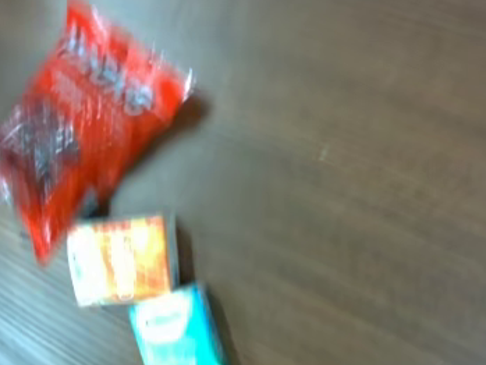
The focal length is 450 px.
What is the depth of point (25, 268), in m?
0.36
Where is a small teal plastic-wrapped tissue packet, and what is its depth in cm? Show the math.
Location: (180, 348)
Edge pixels: (144, 363), (218, 341)
Span in the image = √((218 − 144)² + (363 − 341)²) = 77 px
Real span ≈ 5.2 cm
Depth = focal length × real span ÷ span in the image = 450 × 5.2 ÷ 77 = 30.4 cm
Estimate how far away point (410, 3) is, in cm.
28.0
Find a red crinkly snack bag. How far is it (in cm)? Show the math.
Location: (106, 94)
Edge pixels: (15, 209), (133, 38)
Span in the image = √((133 − 15)² + (209 − 38)²) = 208 px
Real span ≈ 14.2 cm
Depth = focal length × real span ÷ span in the image = 450 × 14.2 ÷ 208 = 30.7 cm
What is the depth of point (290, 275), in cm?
30.4
